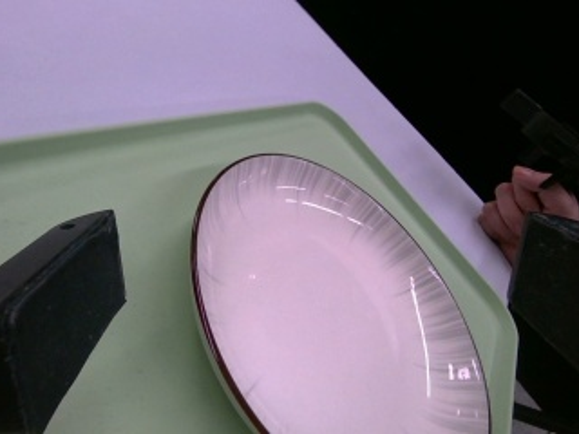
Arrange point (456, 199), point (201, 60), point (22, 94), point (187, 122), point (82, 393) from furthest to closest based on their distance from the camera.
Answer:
point (456, 199) → point (201, 60) → point (187, 122) → point (22, 94) → point (82, 393)

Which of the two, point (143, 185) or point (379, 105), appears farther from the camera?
point (379, 105)

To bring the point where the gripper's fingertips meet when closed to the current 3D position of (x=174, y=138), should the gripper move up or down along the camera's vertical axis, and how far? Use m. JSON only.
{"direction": "up", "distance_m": 0.053}

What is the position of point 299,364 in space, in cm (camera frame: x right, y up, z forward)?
(0.5, -6.9, 18.4)

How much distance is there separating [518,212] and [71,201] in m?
0.43

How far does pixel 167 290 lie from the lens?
16.9cm

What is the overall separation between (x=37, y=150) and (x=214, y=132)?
112 millimetres

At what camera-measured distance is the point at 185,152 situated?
0.745ft

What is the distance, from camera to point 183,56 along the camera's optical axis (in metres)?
0.30

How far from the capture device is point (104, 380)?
0.13 m

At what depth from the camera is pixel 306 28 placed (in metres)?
0.53

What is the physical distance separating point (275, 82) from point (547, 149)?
10.23 inches

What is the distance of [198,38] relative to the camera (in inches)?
13.24

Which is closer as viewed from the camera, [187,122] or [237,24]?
[187,122]

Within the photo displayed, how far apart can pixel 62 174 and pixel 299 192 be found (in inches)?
5.15

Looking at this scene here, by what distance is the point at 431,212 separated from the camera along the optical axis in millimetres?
418

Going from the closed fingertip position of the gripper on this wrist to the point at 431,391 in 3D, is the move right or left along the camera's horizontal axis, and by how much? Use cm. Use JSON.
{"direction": "right", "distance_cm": 7.0}

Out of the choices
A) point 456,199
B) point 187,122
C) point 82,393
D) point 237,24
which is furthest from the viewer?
point 456,199

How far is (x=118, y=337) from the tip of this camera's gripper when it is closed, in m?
0.09

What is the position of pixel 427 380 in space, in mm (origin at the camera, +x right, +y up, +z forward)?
(75, -89, 215)

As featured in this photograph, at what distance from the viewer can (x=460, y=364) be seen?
221 mm

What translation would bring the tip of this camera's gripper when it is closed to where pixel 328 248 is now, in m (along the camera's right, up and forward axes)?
(0.019, -0.013, 0.136)

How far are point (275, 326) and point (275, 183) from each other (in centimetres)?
8.4

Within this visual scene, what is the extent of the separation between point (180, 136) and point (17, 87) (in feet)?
0.27

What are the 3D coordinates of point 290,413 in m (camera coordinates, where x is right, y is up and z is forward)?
(0.000, -0.083, 0.165)

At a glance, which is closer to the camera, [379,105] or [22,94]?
[22,94]

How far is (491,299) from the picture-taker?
342mm
